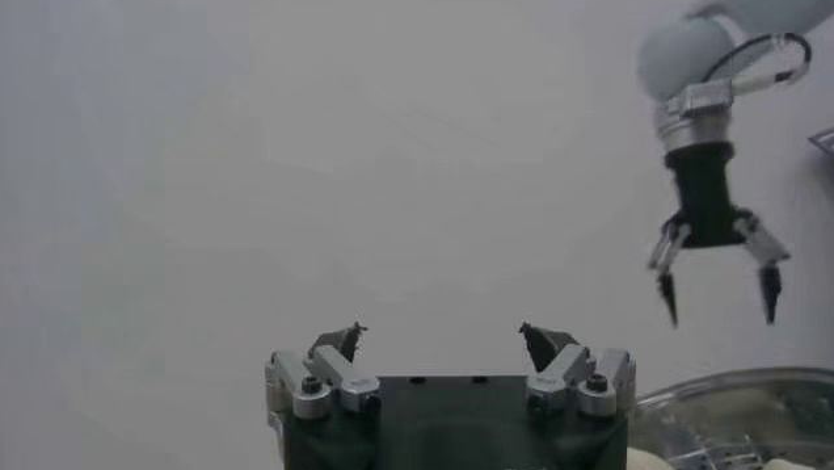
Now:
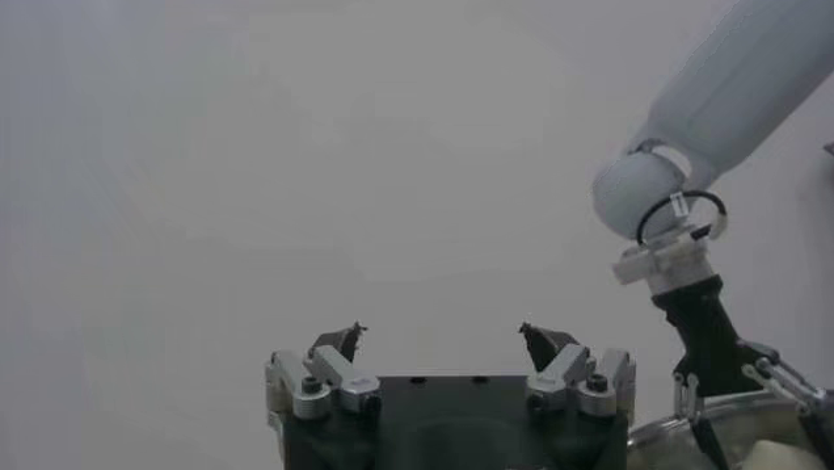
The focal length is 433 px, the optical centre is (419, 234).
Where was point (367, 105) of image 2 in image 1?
[357, 84]
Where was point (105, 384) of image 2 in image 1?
[88, 357]
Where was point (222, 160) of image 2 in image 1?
[209, 136]
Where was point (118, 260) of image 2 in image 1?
[102, 234]
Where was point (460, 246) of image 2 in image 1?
[447, 227]
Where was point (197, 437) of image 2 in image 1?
[180, 412]
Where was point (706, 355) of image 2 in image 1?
moved
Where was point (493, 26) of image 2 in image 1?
[486, 8]
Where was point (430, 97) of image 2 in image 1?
[421, 78]
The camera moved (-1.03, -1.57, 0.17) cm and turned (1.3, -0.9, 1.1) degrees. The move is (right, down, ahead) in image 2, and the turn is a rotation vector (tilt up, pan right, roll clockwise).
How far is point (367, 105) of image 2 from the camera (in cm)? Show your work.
Match in image 1: (357, 84)
Lens distortion: small
Without the rotation = (357, 84) rotated by (-1.3, 0.9, -1.1) degrees = (362, 96)
Parallax in y = 96 - 105 = -9 px, too small to triangulate
Depth by eye ≈ 79.6 cm
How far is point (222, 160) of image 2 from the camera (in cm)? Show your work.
Match in image 1: (209, 136)
Lens distortion: small
Without the rotation = (209, 136) rotated by (-1.3, 0.9, -1.1) degrees = (217, 151)
Parallax in y = 151 - 160 = -9 px, too small to triangulate
Depth by eye ≈ 75.0 cm
